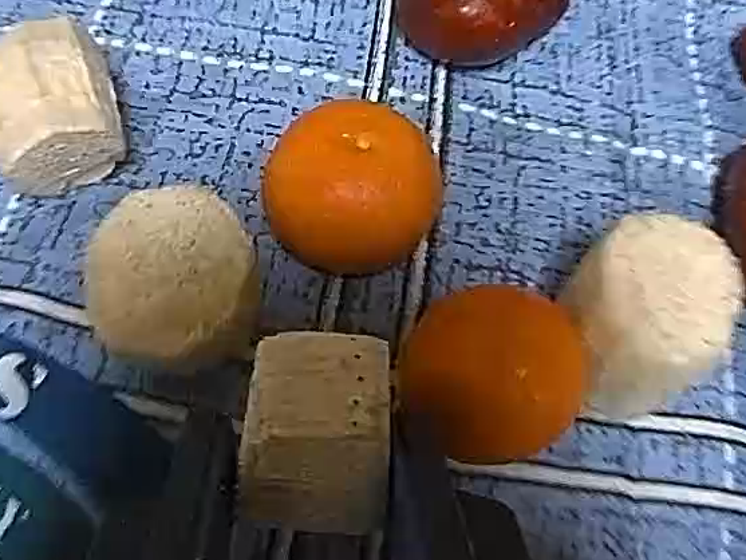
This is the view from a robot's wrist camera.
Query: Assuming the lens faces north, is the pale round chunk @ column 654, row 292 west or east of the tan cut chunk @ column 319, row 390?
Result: East.
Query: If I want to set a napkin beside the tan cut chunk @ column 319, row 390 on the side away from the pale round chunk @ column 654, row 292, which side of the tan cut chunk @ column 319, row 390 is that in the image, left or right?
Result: Left.
